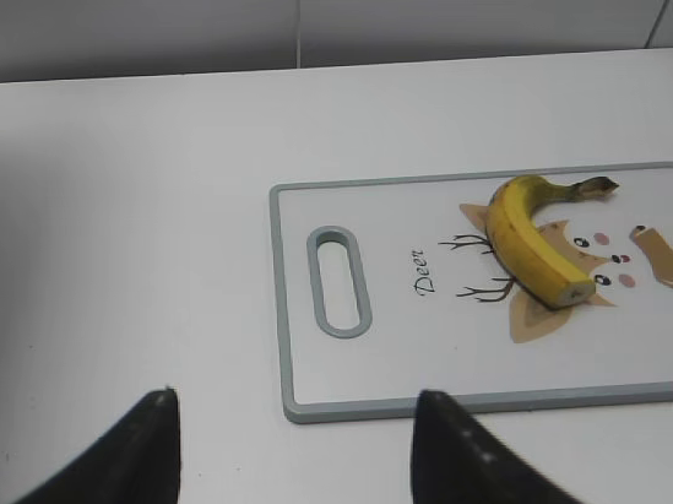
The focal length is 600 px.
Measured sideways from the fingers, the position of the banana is 0.172 meters to the right.
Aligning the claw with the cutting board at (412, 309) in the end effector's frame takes 0.090 meters to the right and 0.104 meters down.
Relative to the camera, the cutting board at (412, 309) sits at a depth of 0.438 meters.
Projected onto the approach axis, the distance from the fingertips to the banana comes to 0.308 meters.
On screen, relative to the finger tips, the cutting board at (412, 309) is higher.
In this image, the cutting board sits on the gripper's right.
